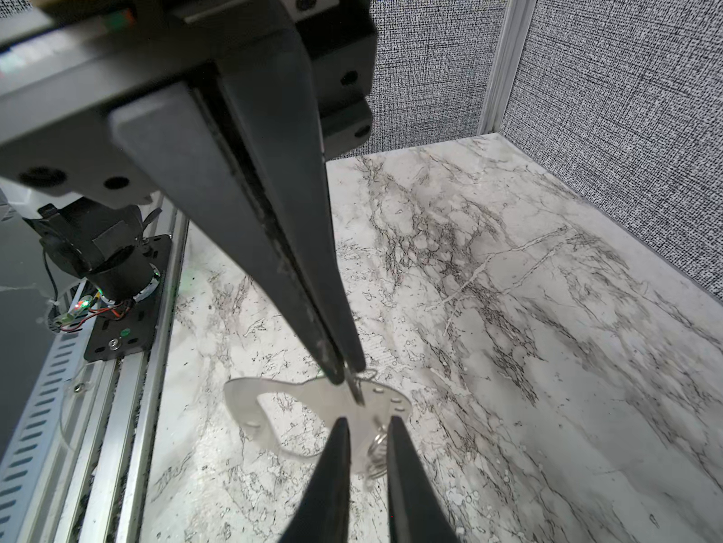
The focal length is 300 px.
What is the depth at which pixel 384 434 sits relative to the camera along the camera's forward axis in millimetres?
226

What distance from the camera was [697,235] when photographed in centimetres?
43.6

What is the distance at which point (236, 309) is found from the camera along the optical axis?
0.416 meters

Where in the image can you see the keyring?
(273,426)

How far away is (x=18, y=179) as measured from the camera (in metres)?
0.072

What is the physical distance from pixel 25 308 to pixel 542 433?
2.151 ft

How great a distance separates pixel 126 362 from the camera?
0.371 m

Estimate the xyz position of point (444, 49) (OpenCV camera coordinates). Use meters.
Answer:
(0.181, -0.456, 0.643)

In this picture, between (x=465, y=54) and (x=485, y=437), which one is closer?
(x=485, y=437)

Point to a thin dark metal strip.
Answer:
(356, 390)

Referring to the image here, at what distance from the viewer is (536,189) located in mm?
573

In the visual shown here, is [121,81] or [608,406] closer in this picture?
[121,81]

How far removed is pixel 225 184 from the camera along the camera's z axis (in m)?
0.071

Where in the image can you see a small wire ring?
(375, 447)

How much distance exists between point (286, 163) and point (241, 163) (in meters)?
0.012

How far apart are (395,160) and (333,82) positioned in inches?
23.12

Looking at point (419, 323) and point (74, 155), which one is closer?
point (74, 155)

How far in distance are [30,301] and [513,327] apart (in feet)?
2.135

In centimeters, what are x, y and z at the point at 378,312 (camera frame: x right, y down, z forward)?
(2.2, 5.0, 40.4)

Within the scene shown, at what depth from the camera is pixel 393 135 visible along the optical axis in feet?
2.443
